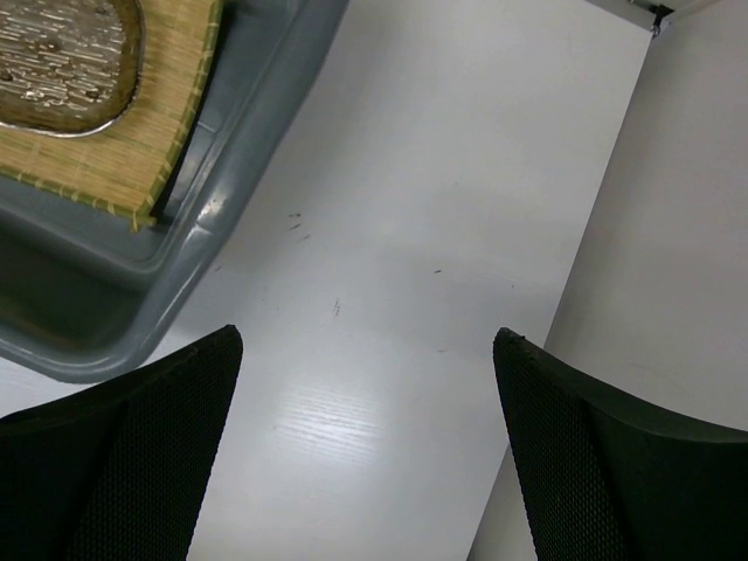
the plastic bin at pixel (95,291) horizontal side vs hand: left
